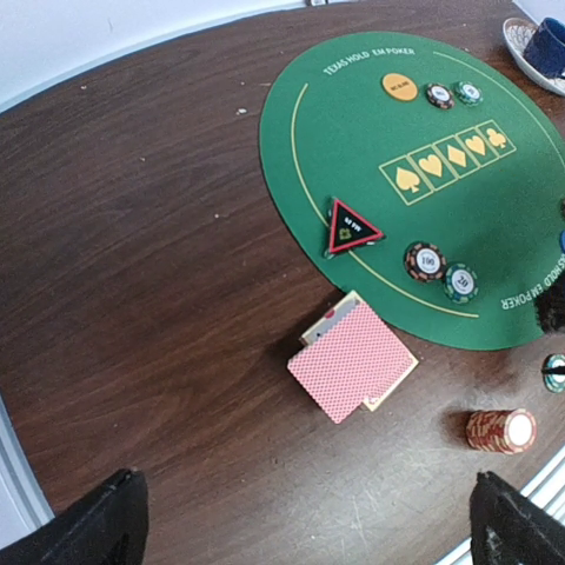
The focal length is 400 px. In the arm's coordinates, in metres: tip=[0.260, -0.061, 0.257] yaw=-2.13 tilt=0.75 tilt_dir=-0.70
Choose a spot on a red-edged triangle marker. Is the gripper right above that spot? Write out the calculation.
Red-edged triangle marker: at (351, 232)
Where the gripper would land: (266, 443)
Error right in the image: about 0.077 m
Error up in the image: about 0.200 m
Image right, in the arm's axes = (cos(yaw), sin(yaw)) = (cos(-2.13), sin(-2.13)) = (-0.531, -0.848)
Image up, in the arm's axes = (-sin(yaw), cos(yaw)) = (0.848, -0.531)
Move = error right * image right + error up * image up = 0.077 * (-0.531, -0.848) + 0.200 * (0.848, -0.531) = (0.129, -0.171) m
Target = tip + move = (0.260, -0.061) + (0.129, -0.171) = (0.389, -0.232) m
Distance to move = sqrt(0.129^2 + (-0.171)^2) = 0.214 m
Lined up (within 0.02 m)? 0.214 >= 0.02, so no
